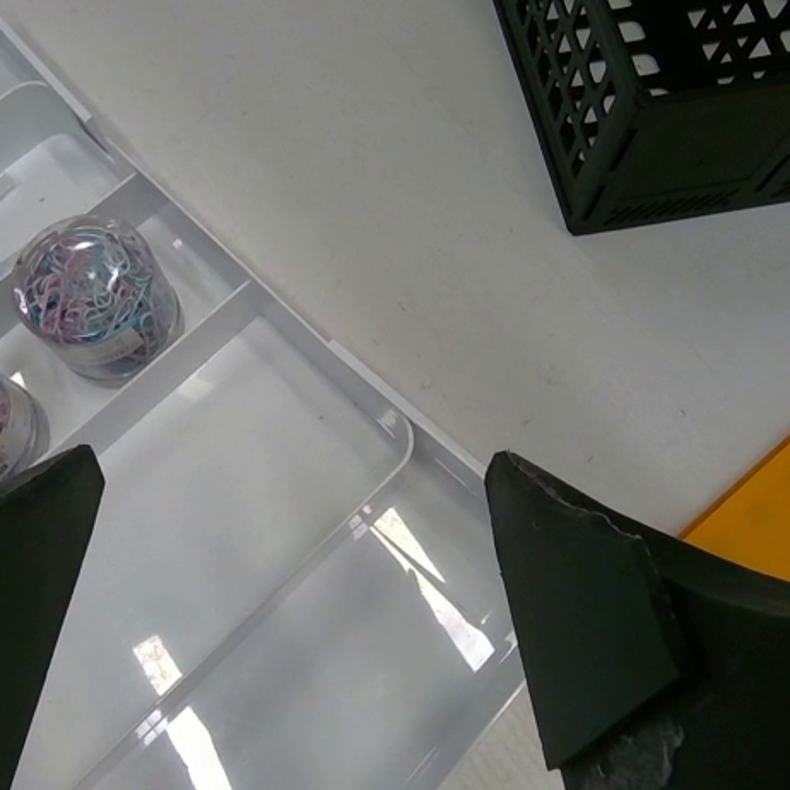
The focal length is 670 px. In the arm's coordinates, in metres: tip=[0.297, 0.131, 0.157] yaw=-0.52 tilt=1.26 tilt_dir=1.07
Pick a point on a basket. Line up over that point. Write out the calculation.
Basket: at (689, 93)
Where the gripper would land: (317, 552)
Offset right in the image ~ 0.140 m
Offset up in the image ~ 0.155 m
Image right, in the arm's axes = (cos(yaw), sin(yaw)) = (cos(-0.52), sin(-0.52)) = (0.868, -0.497)
Image up, in the arm's axes = (-sin(yaw), cos(yaw)) = (0.497, 0.868)
Move = offset right * image right + offset up * image up = 0.140 * (0.868, -0.497) + 0.155 * (0.497, 0.868) = (0.199, 0.065) m
Goal = tip + move = (0.297, 0.131) + (0.199, 0.065) = (0.496, 0.196) m
Length of the move = sqrt(0.199**2 + 0.065**2) = 0.209 m
Lined up to begin with (within 0.02 m)? 0.209 >= 0.02, so no
